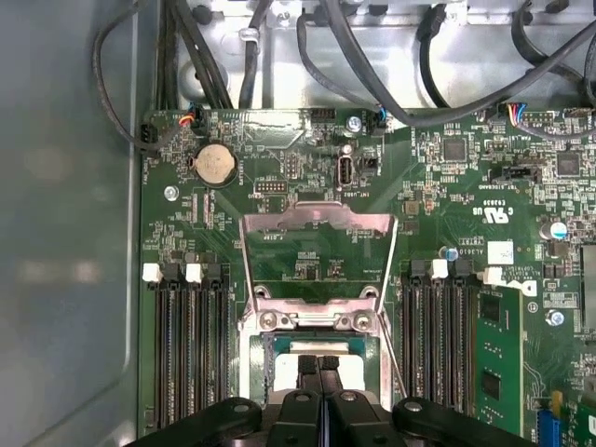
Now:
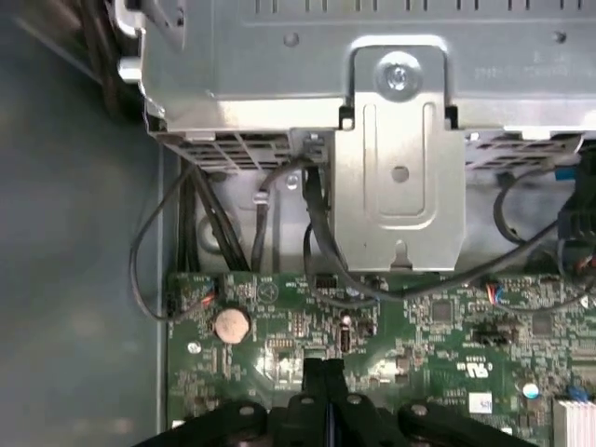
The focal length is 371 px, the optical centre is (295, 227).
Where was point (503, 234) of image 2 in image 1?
[523, 54]
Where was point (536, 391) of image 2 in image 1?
[565, 232]
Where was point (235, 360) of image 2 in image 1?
[218, 207]
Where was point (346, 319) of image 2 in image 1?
[347, 149]
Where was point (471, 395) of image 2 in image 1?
[490, 244]
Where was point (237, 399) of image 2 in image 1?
[220, 252]
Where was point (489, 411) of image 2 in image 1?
[510, 261]
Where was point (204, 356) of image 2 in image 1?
[183, 203]
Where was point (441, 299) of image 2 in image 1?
[454, 135]
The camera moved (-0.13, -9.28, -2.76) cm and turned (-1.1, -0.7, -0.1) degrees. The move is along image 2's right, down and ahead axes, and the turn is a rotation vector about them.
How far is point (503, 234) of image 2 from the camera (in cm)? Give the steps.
Same point in image 1: (523, 54)
Lens distortion: small
Corrected for the turn = (523, 54) rotated by (1.1, 0.7, 0.1) degrees = (532, 44)
Shift in y = 44 − 234 = -190 px
Pixels from centre = 44 − 227 = -183 px
Depth = (focal length × move down − pixels from centre × move ahead) / shift = (371 × (-9.28) − (-183) × (-2.76)) / (-190) = (-3442.88 − 505.08) / (-190) = -3947.96 / (-190) = 20.8 cm
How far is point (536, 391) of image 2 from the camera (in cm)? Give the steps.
Same point in image 1: (565, 232)
Lens distortion: small
Corrected for the turn = (565, 232) rotated by (1.1, 0.7, 0.1) degrees = (572, 225)
Shift in y = 225 − 391 = -166 px
Pixels from centre = 225 − 227 = -2 px
Depth = (focal length × move down − pixels from centre × move ahead) / shift = (371 × (-9.28) − (-2) × (-2.76)) / (-166) = (-3442.88 − 5.52) / (-166) = -3448.4 / (-166) = 20.8 cm
